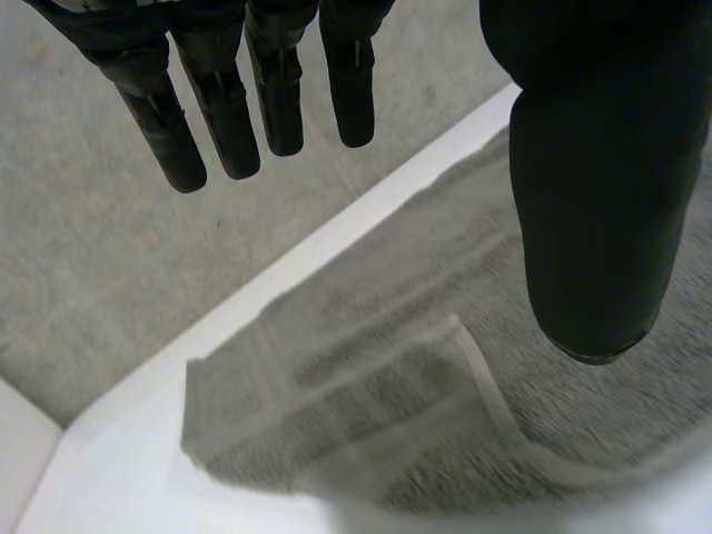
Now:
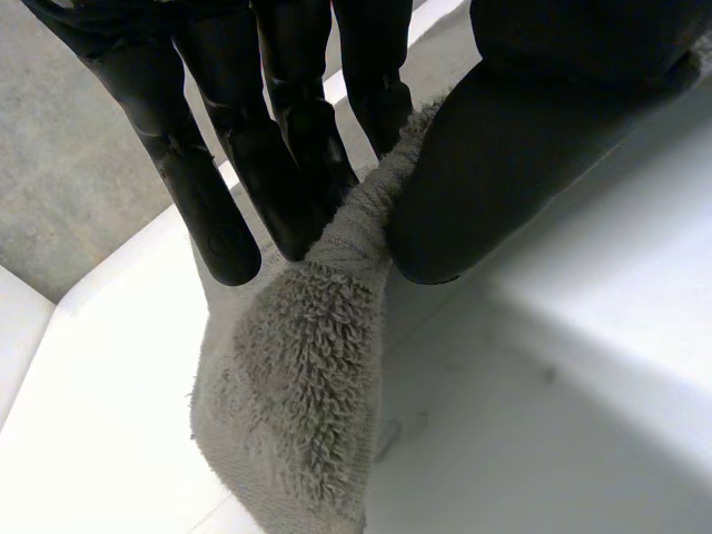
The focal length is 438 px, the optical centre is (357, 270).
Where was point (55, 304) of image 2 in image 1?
[64, 428]
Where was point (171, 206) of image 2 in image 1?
[181, 335]
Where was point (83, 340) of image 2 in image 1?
[82, 486]
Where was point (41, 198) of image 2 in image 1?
[65, 330]
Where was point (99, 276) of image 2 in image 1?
[108, 405]
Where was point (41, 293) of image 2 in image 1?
[52, 417]
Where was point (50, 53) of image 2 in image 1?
[89, 210]
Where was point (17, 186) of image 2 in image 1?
[45, 320]
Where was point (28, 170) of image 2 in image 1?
[57, 306]
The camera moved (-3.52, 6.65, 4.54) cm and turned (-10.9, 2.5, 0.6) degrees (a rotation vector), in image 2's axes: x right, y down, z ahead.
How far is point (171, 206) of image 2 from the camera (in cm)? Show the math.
In image 1: (181, 335)
Lens distortion: small
With the camera's turn undone = (181, 335) rotated by (10.9, -2.5, -0.6) degrees = (161, 254)
Disparity in y = 254 - 206 = 48 px
Pixels from centre = 254 - 270 = -16 px
Depth = (focal length * move down - pixels from centre * move ahead) / disparity = (438 * 6.65 - (-16) * 4.54) / 48 = (2912.7 - (-72.64)) / 48 = 2985.34 / 48 = 62.2 cm
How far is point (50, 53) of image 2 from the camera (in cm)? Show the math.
In image 1: (89, 210)
Lens distortion: small
With the camera's turn undone = (89, 210) rotated by (10.9, -2.5, -0.6) degrees = (48, 122)
Disparity in y = 122 - 53 = 69 px
Pixels from centre = 122 - 270 = -148 px
Depth = (focal length * move down - pixels from centre * move ahead) / disparity = (438 * 6.65 - (-148) * 4.54) / 69 = (2912.7 - (-671.92)) / 69 = 3584.62 / 69 = 52.0 cm
